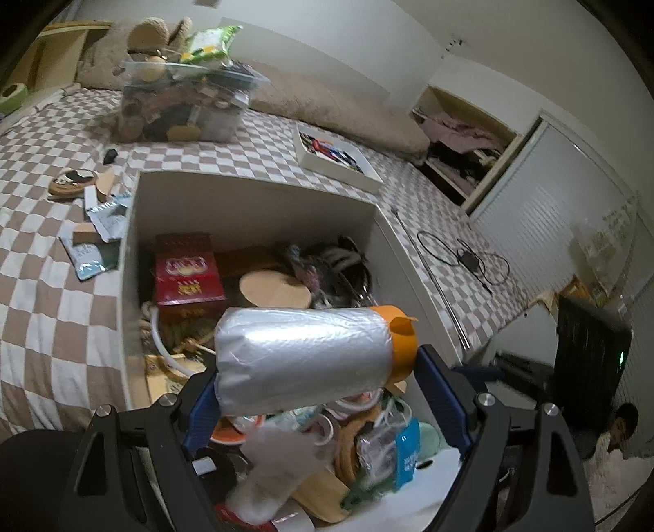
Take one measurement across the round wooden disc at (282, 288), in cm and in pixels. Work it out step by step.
Physical size ≈ 6.7 cm
Endpoints: (239, 288), (308, 289)
Size in pixels = √((308 − 239)² + (289 − 288)²) = 69 px
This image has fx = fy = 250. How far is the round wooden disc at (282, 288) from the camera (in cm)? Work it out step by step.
Distance from the camera = focal length × physical size / size in pixels = 250 × 6.7 / 69 = 24.3 cm
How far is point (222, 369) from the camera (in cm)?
8.0
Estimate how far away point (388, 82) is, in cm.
124.0
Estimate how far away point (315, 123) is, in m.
1.024
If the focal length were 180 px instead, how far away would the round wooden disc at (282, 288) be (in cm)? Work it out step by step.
Distance from the camera = focal length × physical size / size in pixels = 180 × 6.7 / 69 = 17.5 cm
